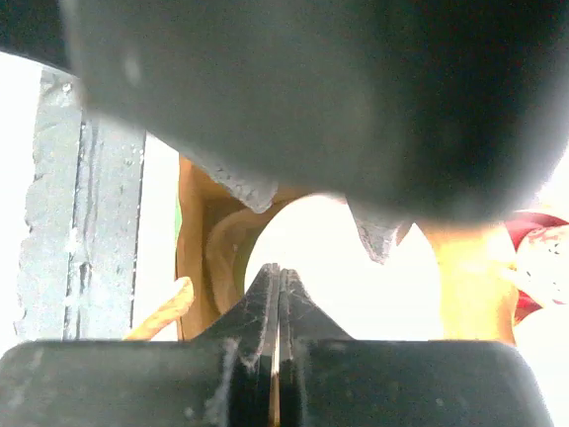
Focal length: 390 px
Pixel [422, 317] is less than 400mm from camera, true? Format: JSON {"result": true}
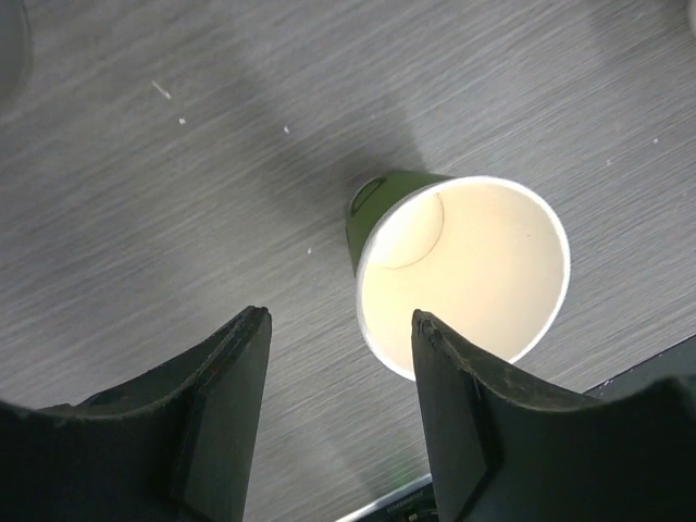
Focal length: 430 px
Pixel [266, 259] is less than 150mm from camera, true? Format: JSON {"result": false}
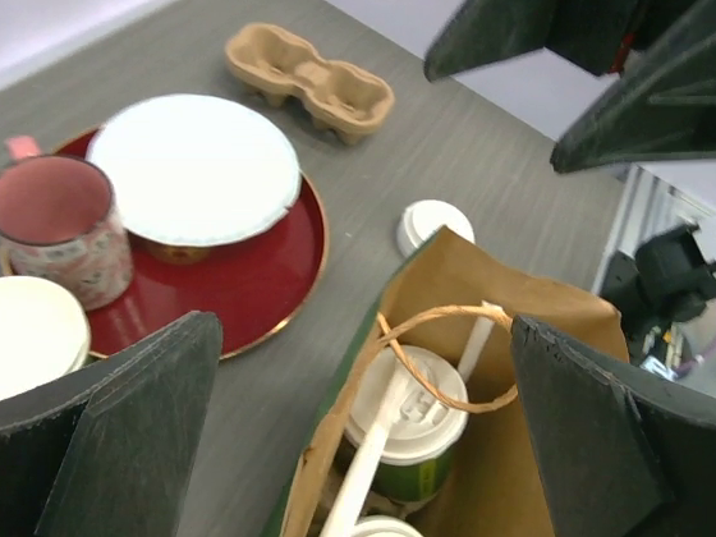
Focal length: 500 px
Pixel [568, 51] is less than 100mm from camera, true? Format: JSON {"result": false}
